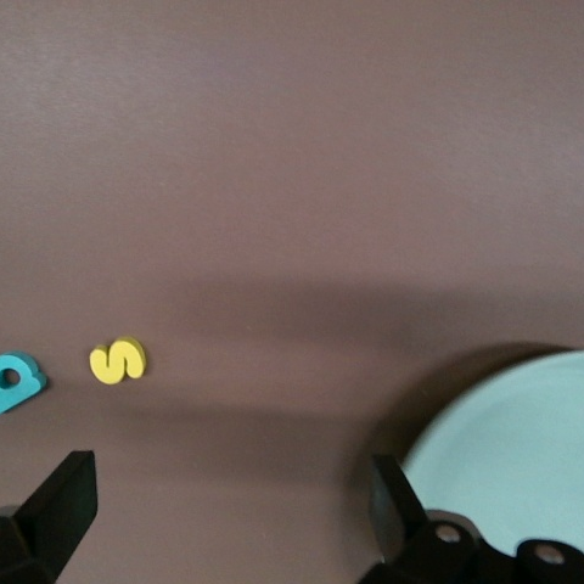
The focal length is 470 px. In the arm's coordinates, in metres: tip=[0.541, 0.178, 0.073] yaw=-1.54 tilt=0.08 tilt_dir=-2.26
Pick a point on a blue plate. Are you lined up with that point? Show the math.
Blue plate: at (542, 453)
Going straight down, the gripper lands at: (236, 385)
Gap right in the image: about 0.167 m
Gap up in the image: about -0.046 m
Image right, in the arm's axes = (cos(yaw), sin(yaw)) = (cos(-1.54), sin(-1.54)) = (0.031, -1.000)
Image up, in the arm's axes = (-sin(yaw), cos(yaw)) = (1.000, 0.031)
Move = gap right * image right + gap up * image up = 0.167 * (0.031, -1.000) + (-0.046) * (1.000, 0.031) = (-0.041, -0.168) m
Target = tip + move = (0.541, 0.178) + (-0.041, -0.168) = (0.500, 0.010) m
Length of the move = sqrt((-0.041)^2 + (-0.168)^2) = 0.173 m
Lined up (within 0.02 m)? 0.173 >= 0.02, so no
